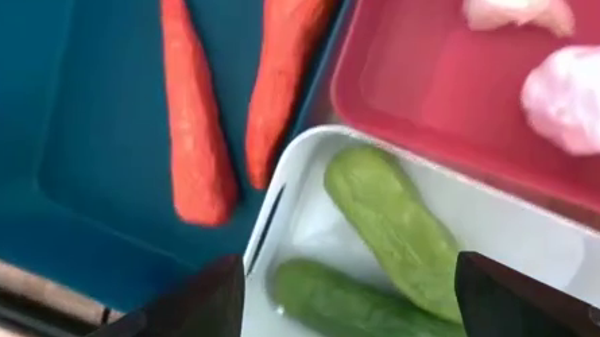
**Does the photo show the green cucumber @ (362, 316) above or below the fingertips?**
In the photo, the green cucumber @ (362, 316) is below the fingertips.

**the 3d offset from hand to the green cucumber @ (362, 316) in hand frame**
You'd move 2.0 cm right, 9.9 cm down and 12.4 cm forward.

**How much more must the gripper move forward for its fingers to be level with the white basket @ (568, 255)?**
About 14.4 cm along the axis.

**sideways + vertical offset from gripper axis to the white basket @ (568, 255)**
The alignment correction needed for the white basket @ (568, 255) in the gripper's frame is 14.9 cm right and 6.9 cm down.

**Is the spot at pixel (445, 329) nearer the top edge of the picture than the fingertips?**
No.

